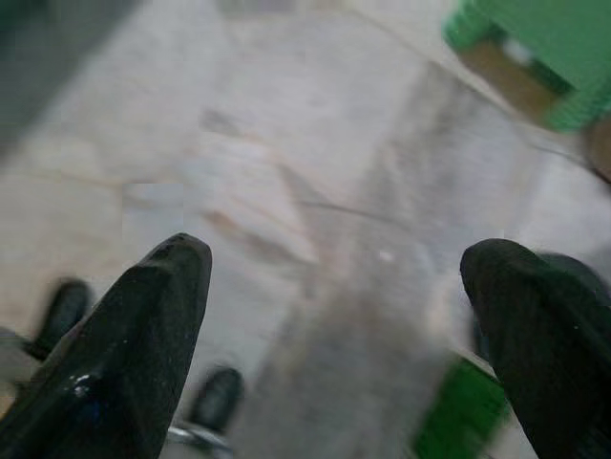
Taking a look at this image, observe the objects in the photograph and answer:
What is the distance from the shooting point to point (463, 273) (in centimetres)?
10.5

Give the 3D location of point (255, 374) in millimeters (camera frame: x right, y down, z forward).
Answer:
(-86, 246, 658)

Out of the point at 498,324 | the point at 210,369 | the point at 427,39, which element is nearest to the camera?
the point at 498,324

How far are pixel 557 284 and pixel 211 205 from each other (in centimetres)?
65.1

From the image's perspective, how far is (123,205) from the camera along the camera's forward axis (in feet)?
2.21

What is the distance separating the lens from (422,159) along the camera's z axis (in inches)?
30.22

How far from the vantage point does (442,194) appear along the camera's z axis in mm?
760

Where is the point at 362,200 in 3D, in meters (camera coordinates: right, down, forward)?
(0.104, -0.051, 0.727)

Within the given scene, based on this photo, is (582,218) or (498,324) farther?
(582,218)

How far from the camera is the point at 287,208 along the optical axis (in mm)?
703

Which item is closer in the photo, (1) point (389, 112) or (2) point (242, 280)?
(2) point (242, 280)

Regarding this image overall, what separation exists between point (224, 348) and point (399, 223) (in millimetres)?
383

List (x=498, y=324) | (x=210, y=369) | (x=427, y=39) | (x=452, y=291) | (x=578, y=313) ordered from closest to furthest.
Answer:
(x=578, y=313)
(x=498, y=324)
(x=210, y=369)
(x=452, y=291)
(x=427, y=39)

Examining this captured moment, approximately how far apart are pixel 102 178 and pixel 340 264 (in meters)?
0.45

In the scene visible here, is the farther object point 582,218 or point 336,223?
point 582,218

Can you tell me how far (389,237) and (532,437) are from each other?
2.161ft

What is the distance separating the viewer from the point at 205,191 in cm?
68.8

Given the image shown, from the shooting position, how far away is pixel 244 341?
0.66 m

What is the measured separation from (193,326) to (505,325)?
0.07 meters

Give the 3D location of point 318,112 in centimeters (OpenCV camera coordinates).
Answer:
(2.3, -22.3, 75.4)

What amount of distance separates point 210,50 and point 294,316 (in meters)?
0.55

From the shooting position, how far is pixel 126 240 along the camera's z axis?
65.7 cm

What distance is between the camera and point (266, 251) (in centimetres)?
68.7
